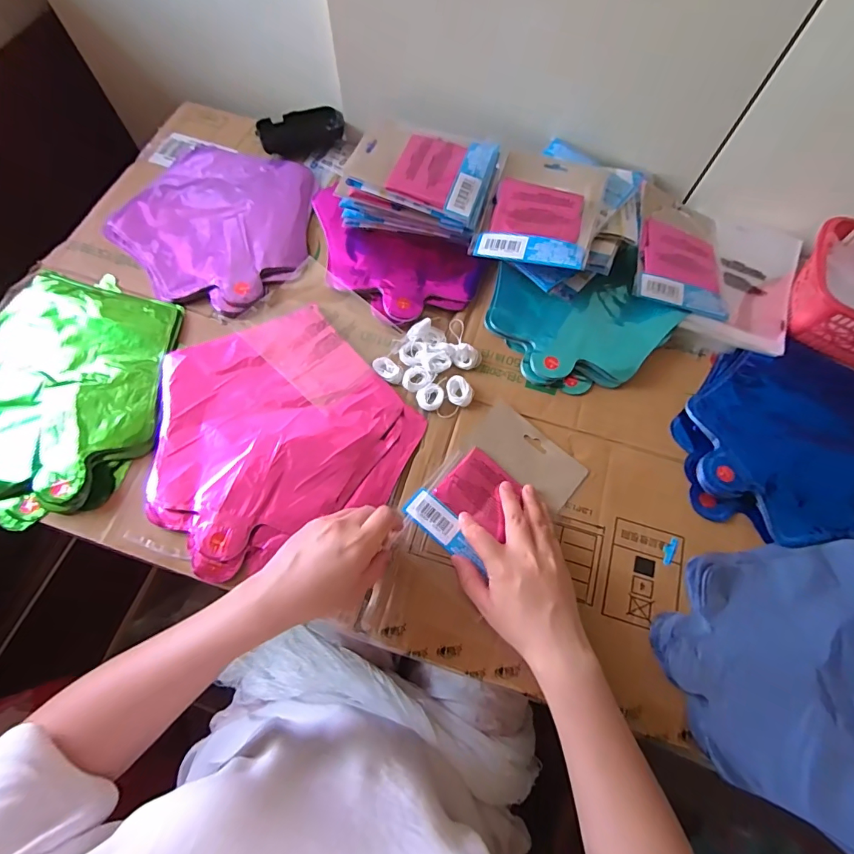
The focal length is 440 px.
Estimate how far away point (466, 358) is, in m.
0.461
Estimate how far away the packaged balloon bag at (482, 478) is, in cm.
43.1
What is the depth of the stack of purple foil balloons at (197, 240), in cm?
52.9
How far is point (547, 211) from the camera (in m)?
0.477
